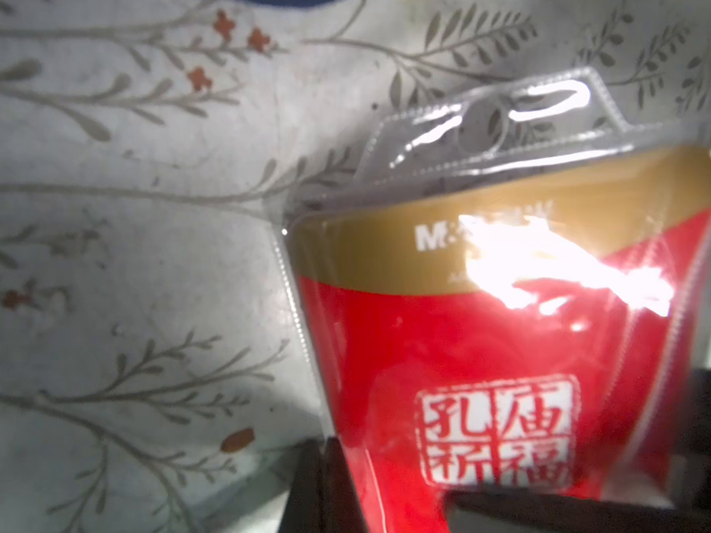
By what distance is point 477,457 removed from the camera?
0.301 ft

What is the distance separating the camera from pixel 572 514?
0.288 ft

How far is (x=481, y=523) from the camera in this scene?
96 millimetres

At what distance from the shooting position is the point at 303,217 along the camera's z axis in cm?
7.4

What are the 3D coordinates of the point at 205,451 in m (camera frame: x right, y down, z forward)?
(-0.035, 0.040, 0.081)

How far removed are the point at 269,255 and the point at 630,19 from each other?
0.408 ft

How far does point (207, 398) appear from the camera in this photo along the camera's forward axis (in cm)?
7.8

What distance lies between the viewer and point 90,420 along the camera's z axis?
67 millimetres

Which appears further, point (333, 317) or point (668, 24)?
point (668, 24)

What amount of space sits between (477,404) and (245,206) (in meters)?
0.066

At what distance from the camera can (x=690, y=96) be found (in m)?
0.138

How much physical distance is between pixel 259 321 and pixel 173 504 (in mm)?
45

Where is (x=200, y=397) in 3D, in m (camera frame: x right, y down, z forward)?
(-0.035, 0.027, 0.077)

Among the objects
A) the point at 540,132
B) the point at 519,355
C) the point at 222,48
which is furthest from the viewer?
the point at 540,132

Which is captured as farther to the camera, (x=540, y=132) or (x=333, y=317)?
(x=540, y=132)

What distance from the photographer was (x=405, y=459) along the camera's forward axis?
9.2cm

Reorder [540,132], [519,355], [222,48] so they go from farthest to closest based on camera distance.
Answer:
[540,132], [519,355], [222,48]

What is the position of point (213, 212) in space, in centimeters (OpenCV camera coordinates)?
(-2.9, -1.0, 6.8)

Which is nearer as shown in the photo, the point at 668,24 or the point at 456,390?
the point at 456,390

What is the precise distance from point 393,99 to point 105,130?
0.192ft

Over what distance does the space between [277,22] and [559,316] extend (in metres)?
0.079

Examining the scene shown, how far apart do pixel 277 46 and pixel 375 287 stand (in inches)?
1.89

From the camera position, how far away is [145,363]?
0.069 meters
